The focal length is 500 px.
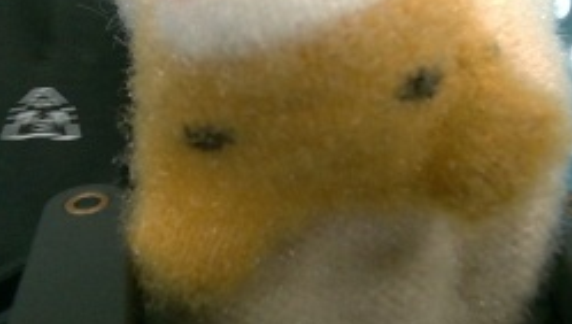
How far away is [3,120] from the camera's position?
0.112 m

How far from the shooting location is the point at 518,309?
0.069 m

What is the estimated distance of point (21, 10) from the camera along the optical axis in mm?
117

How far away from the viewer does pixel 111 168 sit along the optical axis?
115mm

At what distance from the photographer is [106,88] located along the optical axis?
11.6cm

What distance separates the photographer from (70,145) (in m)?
0.114

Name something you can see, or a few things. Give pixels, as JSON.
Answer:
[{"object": "plush toy", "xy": [338, 125]}]
